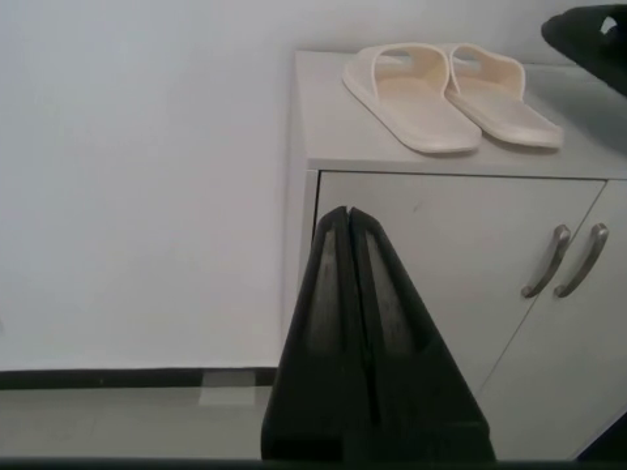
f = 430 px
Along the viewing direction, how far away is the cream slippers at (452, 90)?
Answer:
About 423 mm.
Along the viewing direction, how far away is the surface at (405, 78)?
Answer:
About 442 mm.
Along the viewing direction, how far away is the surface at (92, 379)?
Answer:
About 924 mm.
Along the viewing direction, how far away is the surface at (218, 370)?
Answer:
About 955 mm.
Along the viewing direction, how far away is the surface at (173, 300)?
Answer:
About 812 mm.
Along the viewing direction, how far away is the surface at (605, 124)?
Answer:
About 444 mm.
